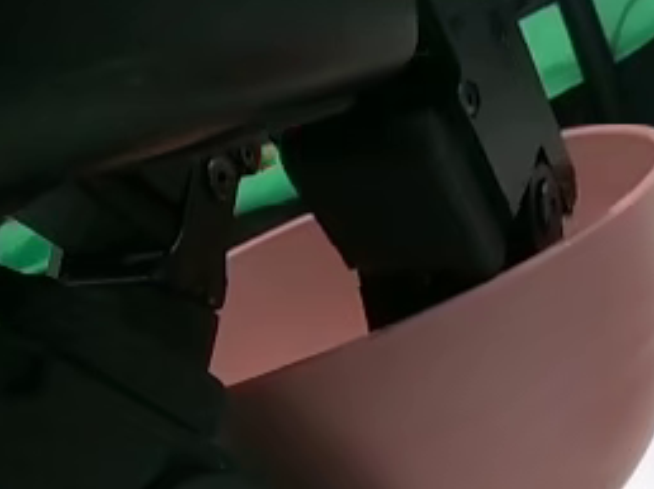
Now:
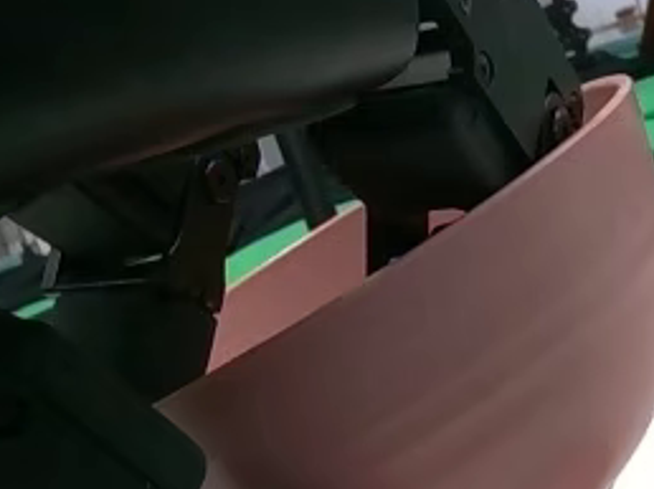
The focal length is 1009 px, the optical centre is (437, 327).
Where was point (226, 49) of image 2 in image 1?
on the gripper
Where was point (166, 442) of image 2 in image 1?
on the gripper
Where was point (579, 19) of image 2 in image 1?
out of view
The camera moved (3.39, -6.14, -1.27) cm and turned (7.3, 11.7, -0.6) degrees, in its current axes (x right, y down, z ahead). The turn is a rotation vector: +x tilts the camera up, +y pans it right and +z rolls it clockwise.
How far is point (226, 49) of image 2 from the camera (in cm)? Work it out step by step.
Match in image 1: it moves with the camera, so can't triangulate
Estimated depth ≈ 7.4 cm
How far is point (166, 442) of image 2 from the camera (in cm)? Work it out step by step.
Match in image 1: it moves with the camera, so can't triangulate
Estimated depth ≈ 10.3 cm
